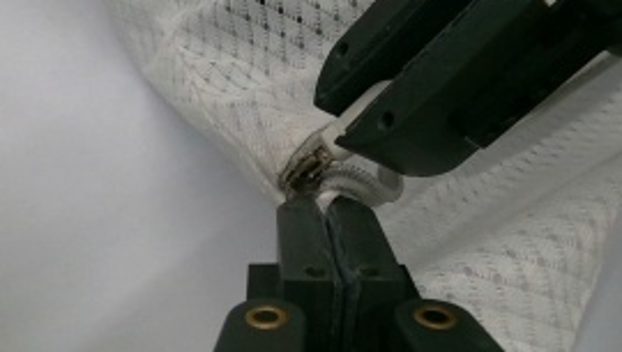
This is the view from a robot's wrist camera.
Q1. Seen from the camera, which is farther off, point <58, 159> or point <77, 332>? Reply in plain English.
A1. Point <58, 159> lies farther out.

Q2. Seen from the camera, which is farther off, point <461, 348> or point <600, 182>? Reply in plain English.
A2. Point <600, 182> lies farther out.

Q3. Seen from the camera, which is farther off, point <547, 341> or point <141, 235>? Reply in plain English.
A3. Point <141, 235> lies farther out.

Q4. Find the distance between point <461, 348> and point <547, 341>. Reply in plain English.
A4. Best guess: 90 mm.

